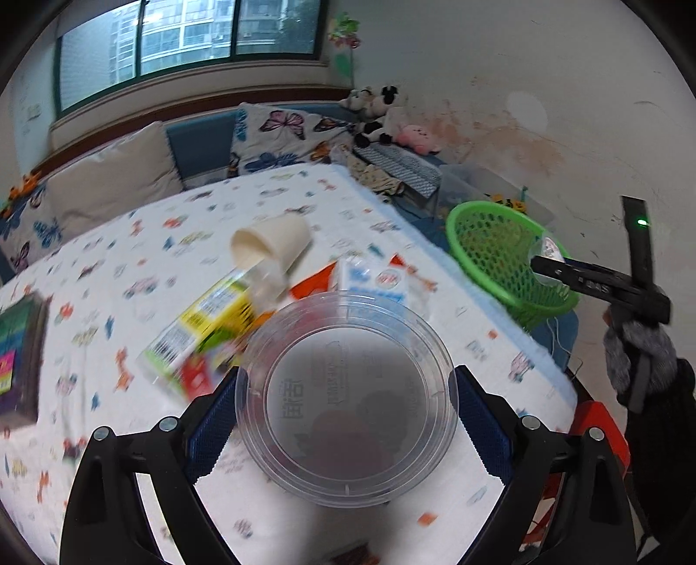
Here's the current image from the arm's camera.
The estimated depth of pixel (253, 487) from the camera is 15.9 cm.
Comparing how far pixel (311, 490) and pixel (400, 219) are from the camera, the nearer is pixel (311, 490).
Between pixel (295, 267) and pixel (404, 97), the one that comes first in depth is pixel (295, 267).
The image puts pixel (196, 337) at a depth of 18.1 cm.
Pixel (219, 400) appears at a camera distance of 8.5 cm.
